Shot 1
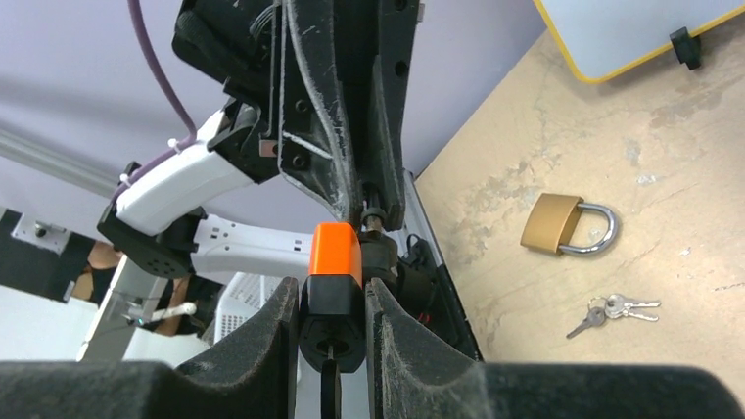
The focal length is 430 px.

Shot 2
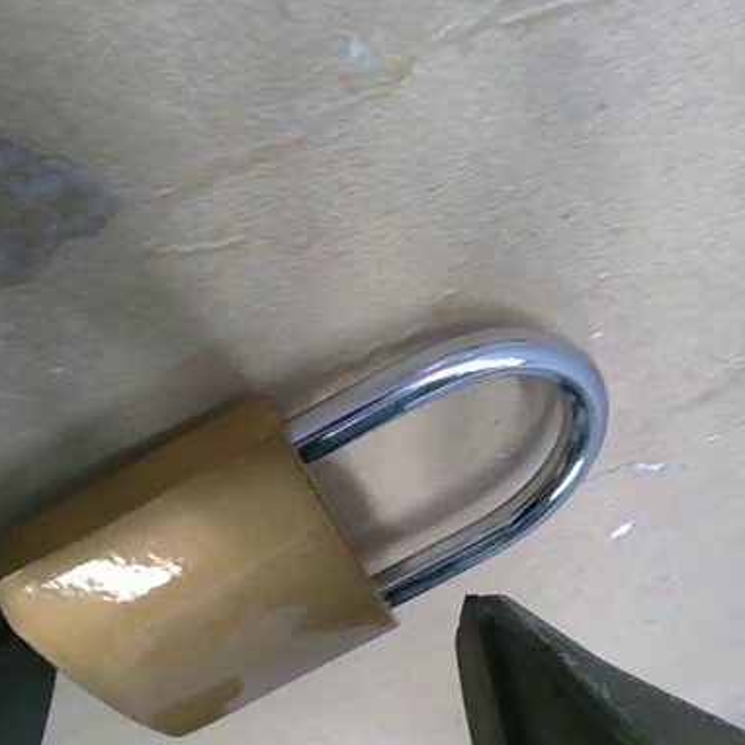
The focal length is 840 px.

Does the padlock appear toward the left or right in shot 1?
Right
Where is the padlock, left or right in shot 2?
Left
